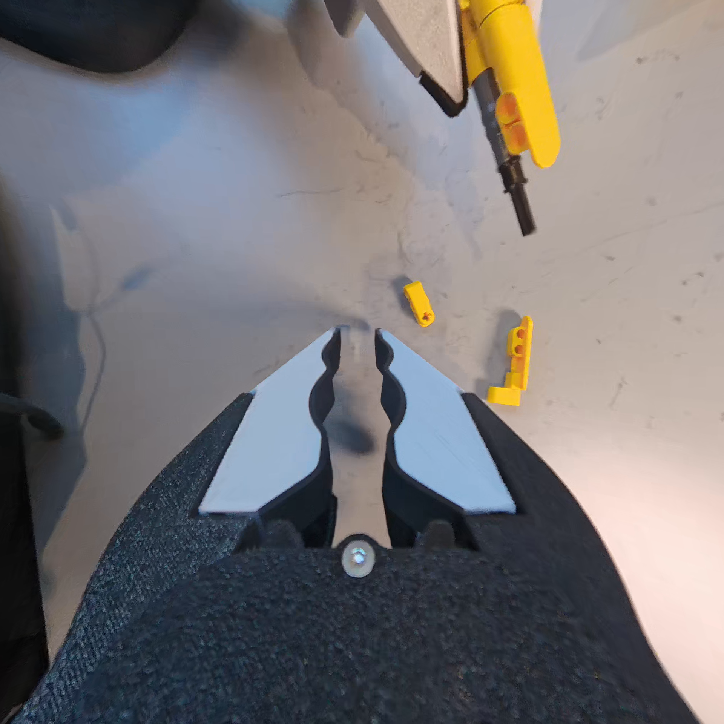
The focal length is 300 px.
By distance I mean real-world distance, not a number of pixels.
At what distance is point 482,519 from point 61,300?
0.221 m

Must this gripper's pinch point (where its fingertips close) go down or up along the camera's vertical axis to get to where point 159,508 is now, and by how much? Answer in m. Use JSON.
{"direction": "down", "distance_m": 0.045}

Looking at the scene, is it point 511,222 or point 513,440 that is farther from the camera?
point 511,222

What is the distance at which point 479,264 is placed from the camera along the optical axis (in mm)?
163

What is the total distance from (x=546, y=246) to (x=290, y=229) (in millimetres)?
138

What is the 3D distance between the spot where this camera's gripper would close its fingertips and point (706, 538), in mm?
202

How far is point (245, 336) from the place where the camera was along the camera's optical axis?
161 mm

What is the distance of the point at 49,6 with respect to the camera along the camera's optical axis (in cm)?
15.2

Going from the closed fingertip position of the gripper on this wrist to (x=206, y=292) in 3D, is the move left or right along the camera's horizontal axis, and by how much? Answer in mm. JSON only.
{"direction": "left", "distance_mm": 83}

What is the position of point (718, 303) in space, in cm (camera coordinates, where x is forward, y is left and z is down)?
(16.0, -18.8, -3.1)

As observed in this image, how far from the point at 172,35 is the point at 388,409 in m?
0.234

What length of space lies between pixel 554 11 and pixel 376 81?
107 millimetres

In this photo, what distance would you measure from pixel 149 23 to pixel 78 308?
0.154 m

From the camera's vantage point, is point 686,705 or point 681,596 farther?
point 681,596

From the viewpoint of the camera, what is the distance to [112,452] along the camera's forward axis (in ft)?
0.518

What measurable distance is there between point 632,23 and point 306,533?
328 millimetres

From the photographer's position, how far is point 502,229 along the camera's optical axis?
16.3 centimetres

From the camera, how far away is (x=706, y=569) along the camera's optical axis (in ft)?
0.498

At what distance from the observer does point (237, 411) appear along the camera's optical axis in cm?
8.7

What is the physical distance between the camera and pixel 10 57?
0.170m

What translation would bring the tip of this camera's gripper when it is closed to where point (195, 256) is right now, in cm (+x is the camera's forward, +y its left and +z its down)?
(1.1, 9.0, -4.2)

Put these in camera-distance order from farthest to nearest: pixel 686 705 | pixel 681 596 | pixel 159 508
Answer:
pixel 681 596
pixel 159 508
pixel 686 705

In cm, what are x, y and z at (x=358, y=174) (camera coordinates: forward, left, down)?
(16.6, 0.2, -10.2)

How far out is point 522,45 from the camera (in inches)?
3.05

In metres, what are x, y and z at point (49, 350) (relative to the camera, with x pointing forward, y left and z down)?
(0.161, 0.165, -0.006)

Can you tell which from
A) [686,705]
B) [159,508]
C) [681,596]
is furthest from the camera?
[681,596]

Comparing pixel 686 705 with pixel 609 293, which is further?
pixel 609 293
